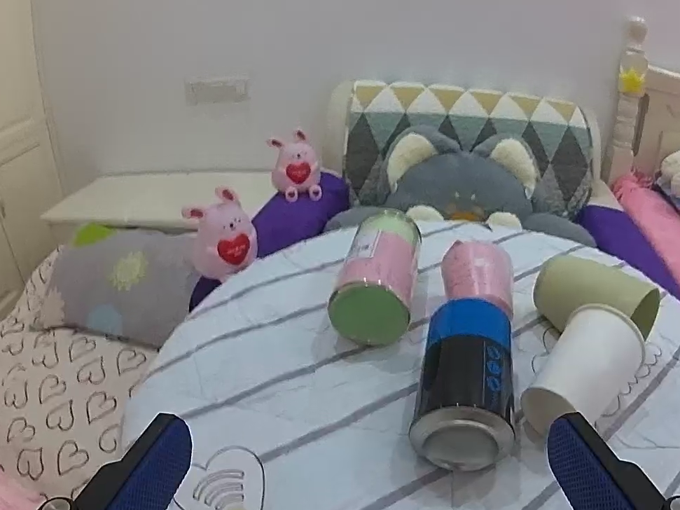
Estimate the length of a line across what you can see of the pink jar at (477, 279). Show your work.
True size ≈ 6.2 cm
Endpoints: (442, 278), (512, 280)
Size in the image = √((512 − 442)² + (280 − 278)²) = 70 px
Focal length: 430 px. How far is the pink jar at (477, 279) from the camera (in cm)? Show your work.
Depth = focal length × true size / size in the image = 430 × 6.2 / 70 = 38.1 cm
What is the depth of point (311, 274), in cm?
44.5
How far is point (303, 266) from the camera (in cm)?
45.7
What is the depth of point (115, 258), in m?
1.02
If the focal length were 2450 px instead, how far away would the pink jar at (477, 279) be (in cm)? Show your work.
Depth = focal length × true size / size in the image = 2450 × 6.2 / 70 = 217.0 cm
